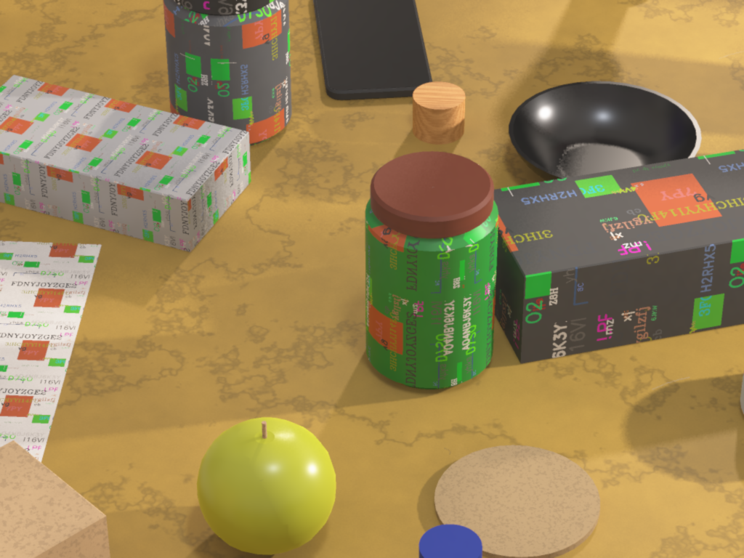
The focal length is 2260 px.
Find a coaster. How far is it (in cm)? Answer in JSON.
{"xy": [519, 501], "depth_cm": 124.9}
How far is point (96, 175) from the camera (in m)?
1.44
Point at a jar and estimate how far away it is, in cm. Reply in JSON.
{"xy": [430, 269], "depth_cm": 127.4}
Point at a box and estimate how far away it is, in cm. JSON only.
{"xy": [117, 163], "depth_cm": 145.3}
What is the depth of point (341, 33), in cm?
164.8
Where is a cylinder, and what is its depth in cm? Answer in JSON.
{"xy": [438, 112], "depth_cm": 153.0}
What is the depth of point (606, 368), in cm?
134.9
